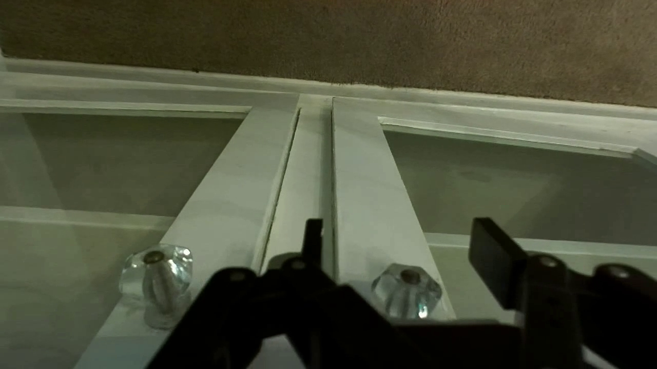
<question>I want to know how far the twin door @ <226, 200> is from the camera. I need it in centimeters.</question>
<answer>27</answer>
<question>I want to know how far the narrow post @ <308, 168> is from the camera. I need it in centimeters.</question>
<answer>37</answer>
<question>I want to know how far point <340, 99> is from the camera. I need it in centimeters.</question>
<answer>55</answer>
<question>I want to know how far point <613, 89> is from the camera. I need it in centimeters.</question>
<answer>66</answer>
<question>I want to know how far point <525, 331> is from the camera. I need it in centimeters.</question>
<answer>8</answer>
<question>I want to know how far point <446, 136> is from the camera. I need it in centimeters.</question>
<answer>55</answer>
